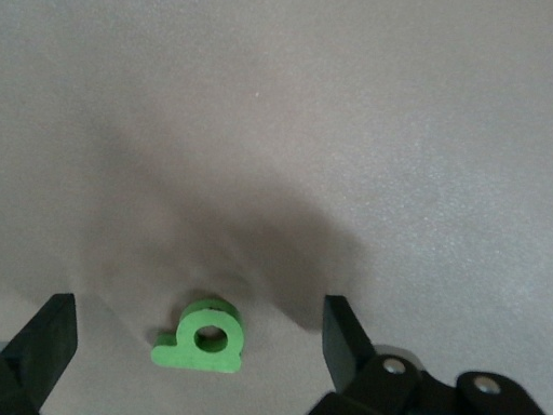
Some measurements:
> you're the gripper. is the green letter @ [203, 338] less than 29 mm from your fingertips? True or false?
True
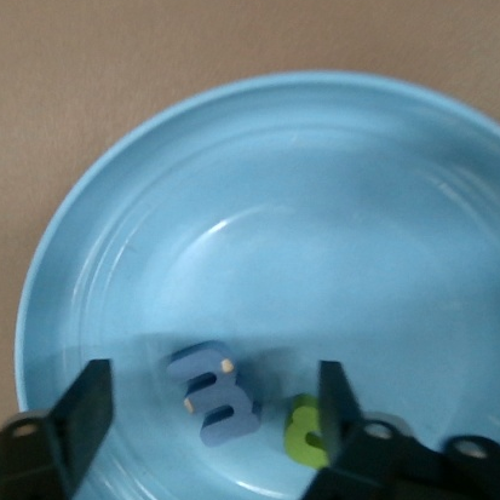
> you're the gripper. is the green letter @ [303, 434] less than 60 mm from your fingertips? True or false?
True
